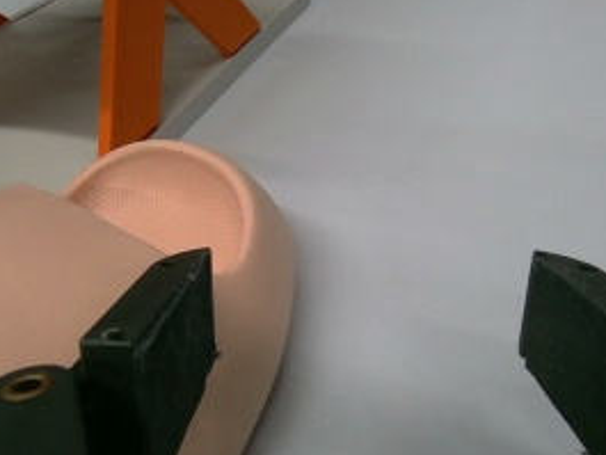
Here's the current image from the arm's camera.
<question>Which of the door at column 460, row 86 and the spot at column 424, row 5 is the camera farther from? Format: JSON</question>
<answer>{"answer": null}</answer>
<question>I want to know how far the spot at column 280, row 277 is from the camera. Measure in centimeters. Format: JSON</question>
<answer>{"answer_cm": 15.0}</answer>
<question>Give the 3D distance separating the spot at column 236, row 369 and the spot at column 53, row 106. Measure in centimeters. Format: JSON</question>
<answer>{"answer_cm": 23.6}</answer>
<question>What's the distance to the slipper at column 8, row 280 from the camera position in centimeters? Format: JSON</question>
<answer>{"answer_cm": 10.7}</answer>
